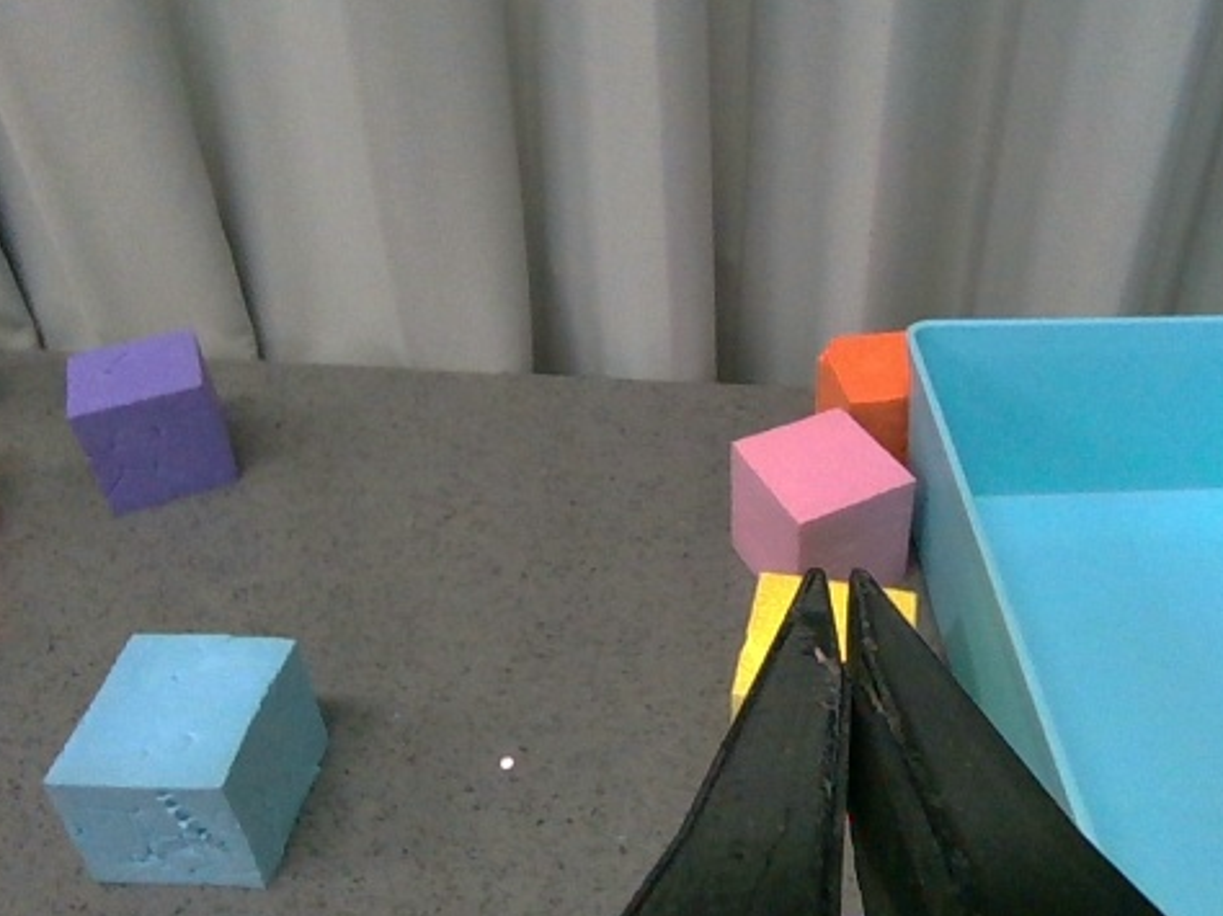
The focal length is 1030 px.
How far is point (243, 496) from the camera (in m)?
0.52
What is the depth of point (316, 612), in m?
0.45
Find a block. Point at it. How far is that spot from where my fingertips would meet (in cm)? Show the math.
Where the fingertips would meet: pixel (807, 597), depth ≈ 10.0 cm
Block: pixel (184, 777), depth ≈ 31.4 cm
Forward = object depth - fingertip depth = 31.4 - 10.0 = 21.4 cm
Right of the fingertips ≈ -17.5 cm
Down from the fingertips ≈ 10.5 cm
Total distance = sqrt(forward^2 + right^2 + down^2) = sqrt(21.4^2 + (-17.5)^2 + 10.5^2) = 29.6 cm
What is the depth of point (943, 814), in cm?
6.8
